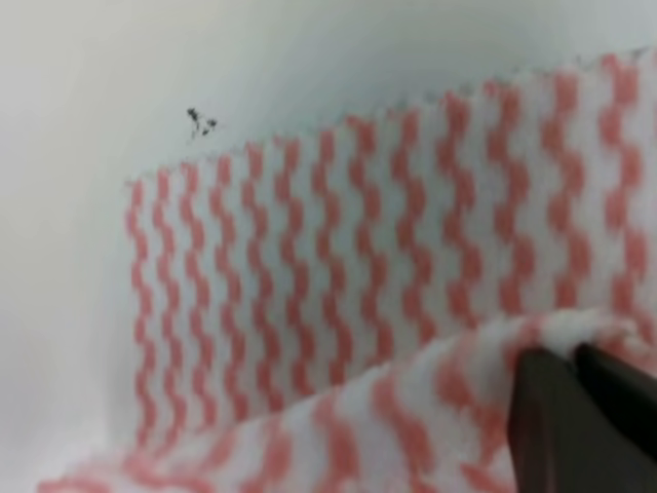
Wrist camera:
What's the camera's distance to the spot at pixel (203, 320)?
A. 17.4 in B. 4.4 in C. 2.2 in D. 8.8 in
D. 8.8 in

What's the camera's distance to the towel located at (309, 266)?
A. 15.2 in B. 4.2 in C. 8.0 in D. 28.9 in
C. 8.0 in

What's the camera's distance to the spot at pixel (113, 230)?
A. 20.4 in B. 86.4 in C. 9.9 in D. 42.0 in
C. 9.9 in

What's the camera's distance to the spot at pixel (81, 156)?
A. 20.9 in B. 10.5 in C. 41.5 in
B. 10.5 in

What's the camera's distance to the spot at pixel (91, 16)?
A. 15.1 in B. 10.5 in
B. 10.5 in

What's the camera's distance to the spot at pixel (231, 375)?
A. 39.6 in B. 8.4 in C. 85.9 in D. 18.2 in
B. 8.4 in

